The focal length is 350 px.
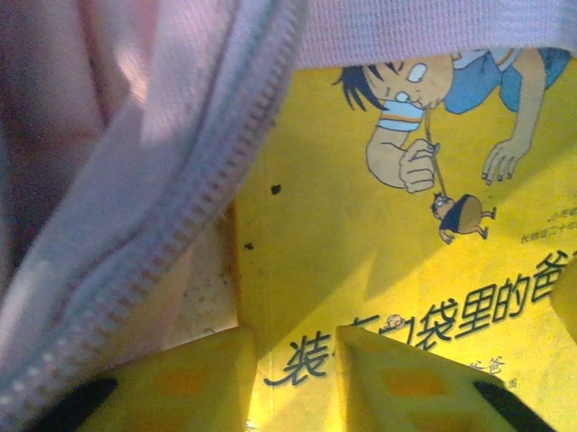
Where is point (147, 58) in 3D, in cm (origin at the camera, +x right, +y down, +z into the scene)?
(-2.9, -3.3, 7.3)

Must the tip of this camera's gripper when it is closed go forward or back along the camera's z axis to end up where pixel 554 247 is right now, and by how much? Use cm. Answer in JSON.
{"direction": "forward", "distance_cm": 2.6}

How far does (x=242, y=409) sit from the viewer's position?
81 mm

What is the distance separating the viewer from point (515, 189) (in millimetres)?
109

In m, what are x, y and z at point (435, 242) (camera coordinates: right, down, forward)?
(0.044, 0.008, 0.104)

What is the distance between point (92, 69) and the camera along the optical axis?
0.075 metres

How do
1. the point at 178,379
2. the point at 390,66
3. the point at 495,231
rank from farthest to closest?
the point at 495,231, the point at 390,66, the point at 178,379

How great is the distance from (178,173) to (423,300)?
0.268 ft

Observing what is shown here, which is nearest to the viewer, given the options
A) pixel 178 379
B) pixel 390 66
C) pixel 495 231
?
pixel 178 379

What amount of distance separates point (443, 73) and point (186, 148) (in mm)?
71

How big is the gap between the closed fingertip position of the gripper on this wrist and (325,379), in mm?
20

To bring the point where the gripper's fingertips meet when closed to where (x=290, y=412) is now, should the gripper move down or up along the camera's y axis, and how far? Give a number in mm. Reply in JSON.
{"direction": "down", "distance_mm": 24}

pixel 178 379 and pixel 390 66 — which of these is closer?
pixel 178 379

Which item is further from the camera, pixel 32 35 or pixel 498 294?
pixel 498 294

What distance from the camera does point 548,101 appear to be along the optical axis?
0.105m

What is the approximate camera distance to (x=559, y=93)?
0.106 m

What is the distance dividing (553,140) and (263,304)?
0.337 feet

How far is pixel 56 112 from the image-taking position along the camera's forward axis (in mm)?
74

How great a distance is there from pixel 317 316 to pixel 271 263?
0.071 ft

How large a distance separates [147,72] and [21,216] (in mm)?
42

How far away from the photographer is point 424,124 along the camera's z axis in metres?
0.095

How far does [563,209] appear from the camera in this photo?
116 mm

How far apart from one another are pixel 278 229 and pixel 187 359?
0.036 m

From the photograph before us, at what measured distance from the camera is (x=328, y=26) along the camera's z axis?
8.0 centimetres

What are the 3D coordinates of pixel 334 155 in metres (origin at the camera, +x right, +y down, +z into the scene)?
(0.012, -0.015, 0.089)

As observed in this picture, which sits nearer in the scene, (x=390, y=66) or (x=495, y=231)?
(x=390, y=66)

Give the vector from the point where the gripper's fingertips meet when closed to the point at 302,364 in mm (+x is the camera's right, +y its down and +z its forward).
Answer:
(3, 8, 7)
